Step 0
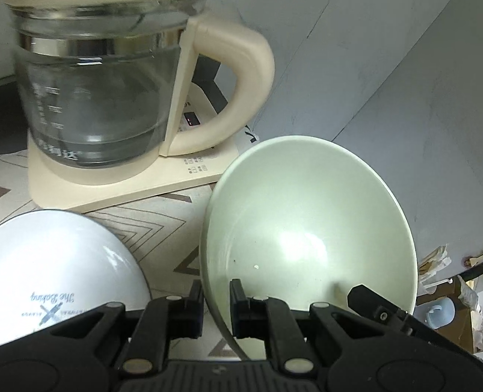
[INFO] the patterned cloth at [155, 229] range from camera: 25 centimeters
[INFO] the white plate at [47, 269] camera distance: 18 centimeters
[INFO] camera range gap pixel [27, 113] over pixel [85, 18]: 5 centimeters
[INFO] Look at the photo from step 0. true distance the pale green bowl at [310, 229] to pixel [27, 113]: 24 centimeters
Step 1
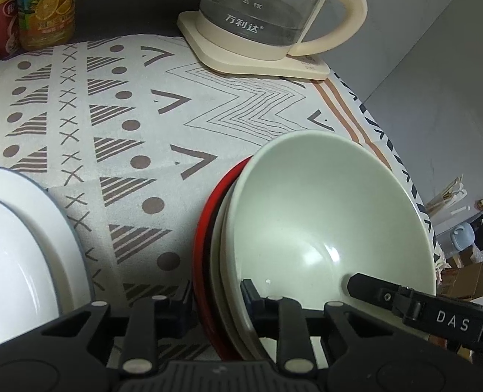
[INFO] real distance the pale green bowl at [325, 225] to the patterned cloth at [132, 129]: 19 centimeters
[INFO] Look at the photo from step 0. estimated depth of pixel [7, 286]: 16 centimeters
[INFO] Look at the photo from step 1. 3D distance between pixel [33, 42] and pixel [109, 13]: 12 centimeters
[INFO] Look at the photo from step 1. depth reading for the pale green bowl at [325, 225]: 20 centimeters
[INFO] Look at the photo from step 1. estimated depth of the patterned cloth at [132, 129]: 24 centimeters
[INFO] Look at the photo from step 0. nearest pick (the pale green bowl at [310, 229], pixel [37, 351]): pixel [37, 351]
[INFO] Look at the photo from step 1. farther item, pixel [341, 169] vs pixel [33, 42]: pixel [33, 42]
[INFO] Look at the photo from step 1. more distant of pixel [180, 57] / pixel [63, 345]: pixel [180, 57]
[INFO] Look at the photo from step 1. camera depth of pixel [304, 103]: 36 centimeters
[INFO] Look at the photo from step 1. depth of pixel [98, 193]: 20 centimeters
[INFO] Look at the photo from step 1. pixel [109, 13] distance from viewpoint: 30 centimeters
